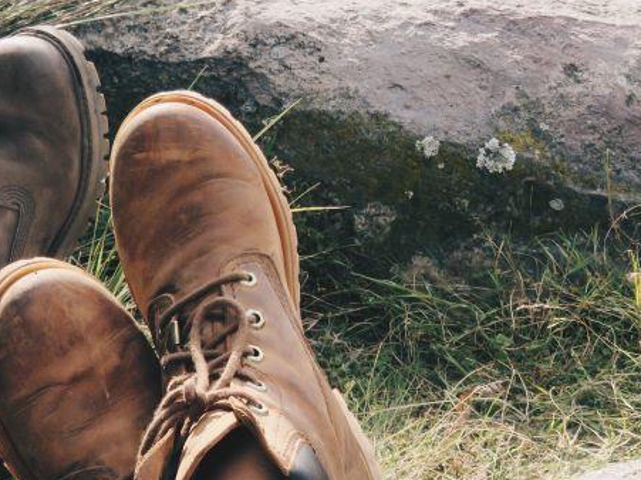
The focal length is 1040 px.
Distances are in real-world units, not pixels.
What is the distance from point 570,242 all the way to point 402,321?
0.35 m

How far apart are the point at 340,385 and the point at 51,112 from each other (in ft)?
2.26

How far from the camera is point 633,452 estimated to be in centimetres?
173

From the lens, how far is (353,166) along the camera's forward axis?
197cm

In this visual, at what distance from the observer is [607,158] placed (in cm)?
197

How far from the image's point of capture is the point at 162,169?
67.2 inches

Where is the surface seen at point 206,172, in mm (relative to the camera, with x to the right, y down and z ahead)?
(-185, -111, 1694)

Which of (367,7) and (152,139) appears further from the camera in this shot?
(367,7)

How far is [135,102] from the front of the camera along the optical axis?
209cm

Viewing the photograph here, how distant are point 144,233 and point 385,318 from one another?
531 mm

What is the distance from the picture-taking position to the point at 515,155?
196 centimetres

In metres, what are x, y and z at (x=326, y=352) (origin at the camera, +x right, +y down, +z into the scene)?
(0.01, 0.20, 1.93)

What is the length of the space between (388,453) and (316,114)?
0.64 m

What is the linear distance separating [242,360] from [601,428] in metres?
0.70

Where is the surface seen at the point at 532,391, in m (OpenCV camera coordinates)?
(0.37, 0.26, 1.88)

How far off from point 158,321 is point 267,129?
513 millimetres

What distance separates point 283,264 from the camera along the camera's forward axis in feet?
5.63

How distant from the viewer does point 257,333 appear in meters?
1.50

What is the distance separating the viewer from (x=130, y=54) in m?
2.06
